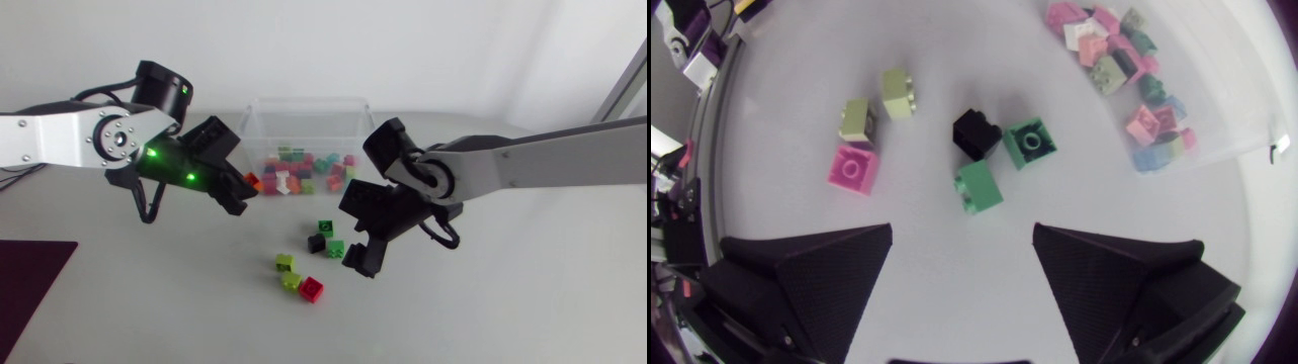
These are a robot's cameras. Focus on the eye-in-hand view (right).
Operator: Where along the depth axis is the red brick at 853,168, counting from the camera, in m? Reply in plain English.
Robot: In this image, the depth of the red brick at 853,168 is roughly 0.161 m.
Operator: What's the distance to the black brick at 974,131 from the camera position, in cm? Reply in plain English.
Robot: The black brick at 974,131 sits 16.0 cm from the camera.
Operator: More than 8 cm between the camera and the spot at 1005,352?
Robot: yes
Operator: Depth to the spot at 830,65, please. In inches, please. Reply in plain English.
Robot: The z-distance from the camera to the spot at 830,65 is 8.1 in.
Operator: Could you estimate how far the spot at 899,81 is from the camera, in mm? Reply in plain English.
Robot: The depth of the spot at 899,81 is 167 mm.
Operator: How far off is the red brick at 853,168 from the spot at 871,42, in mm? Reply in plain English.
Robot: As the crow flies, the spot at 871,42 to the red brick at 853,168 is 156 mm.
